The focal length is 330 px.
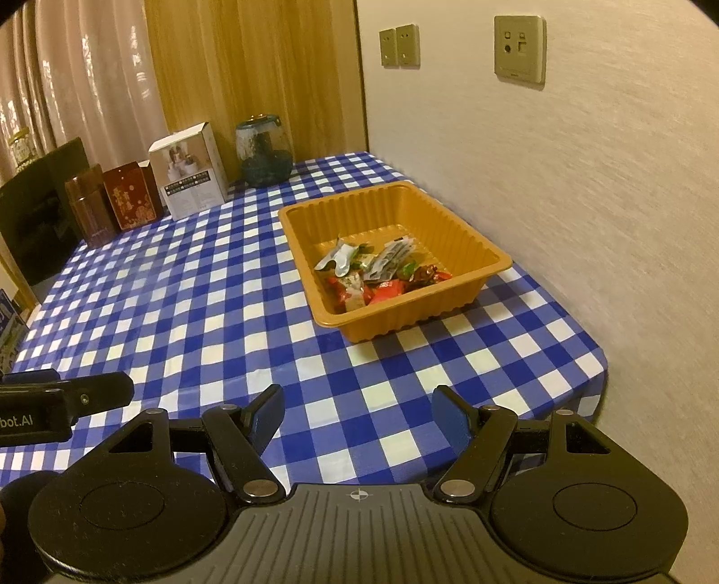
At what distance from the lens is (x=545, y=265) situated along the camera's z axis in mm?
383

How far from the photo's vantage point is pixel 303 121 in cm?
77.1

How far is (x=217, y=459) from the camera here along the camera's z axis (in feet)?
0.225

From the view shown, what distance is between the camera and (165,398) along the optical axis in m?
0.325

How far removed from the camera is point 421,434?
0.274 meters

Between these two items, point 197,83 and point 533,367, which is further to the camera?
point 197,83

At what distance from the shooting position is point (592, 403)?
301 millimetres

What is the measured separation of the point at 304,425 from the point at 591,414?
322 millimetres

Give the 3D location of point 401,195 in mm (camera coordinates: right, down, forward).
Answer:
(72, -186, 520)

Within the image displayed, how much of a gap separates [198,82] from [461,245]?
0.730 metres

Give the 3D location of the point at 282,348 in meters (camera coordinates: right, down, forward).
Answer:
(-0.084, 0.042, 0.368)

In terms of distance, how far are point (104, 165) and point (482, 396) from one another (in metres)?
1.916

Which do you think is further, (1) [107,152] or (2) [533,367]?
(1) [107,152]

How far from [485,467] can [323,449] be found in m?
0.235

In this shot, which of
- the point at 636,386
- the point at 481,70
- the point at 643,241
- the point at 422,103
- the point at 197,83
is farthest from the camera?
the point at 197,83

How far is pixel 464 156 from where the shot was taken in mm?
477

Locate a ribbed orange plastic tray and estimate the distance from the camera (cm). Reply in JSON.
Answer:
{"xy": [447, 305], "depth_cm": 35.8}

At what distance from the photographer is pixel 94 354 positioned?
1.262 feet
